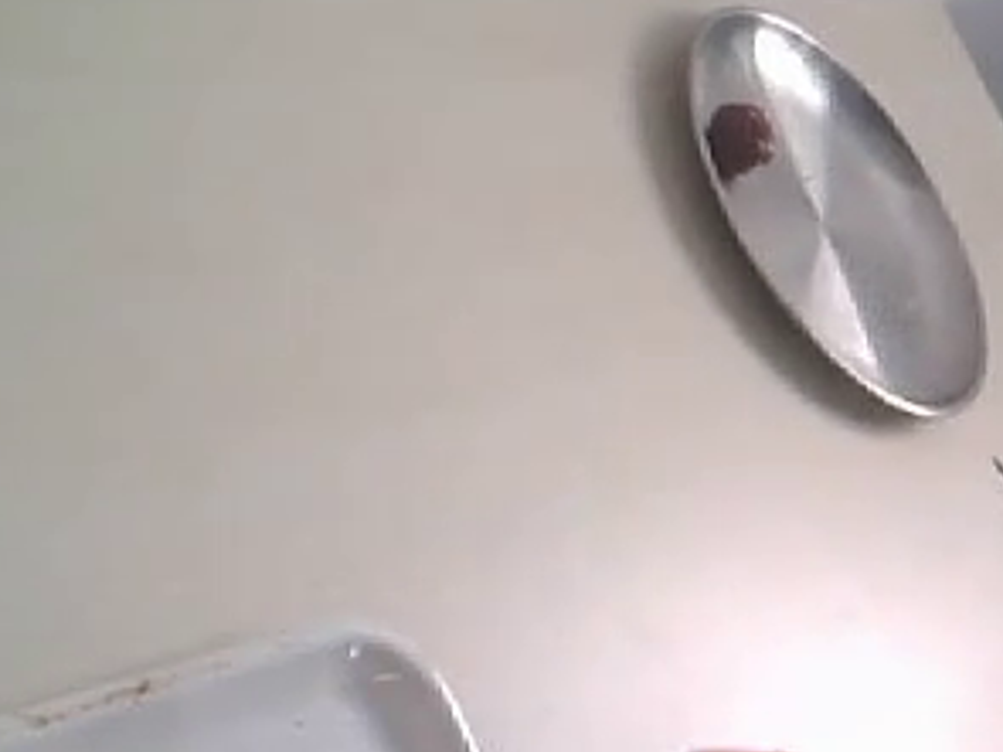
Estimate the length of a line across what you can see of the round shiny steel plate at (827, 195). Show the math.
True size ≈ 20.0 cm
Edge pixels: (712, 17), (958, 405)
Apparent size = √((958 - 712)² + (405 - 17)²) = 459 px
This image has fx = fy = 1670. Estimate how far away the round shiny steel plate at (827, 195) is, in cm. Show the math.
Depth = focal length · true size / apparent size = 1670 · 20.0 / 459 = 72.8 cm
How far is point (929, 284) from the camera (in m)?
0.794
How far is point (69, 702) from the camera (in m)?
0.363
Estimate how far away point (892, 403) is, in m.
0.703
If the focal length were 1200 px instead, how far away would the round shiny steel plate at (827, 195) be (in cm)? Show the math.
Depth = focal length · true size / apparent size = 1200 · 20.0 / 459 = 52.3 cm
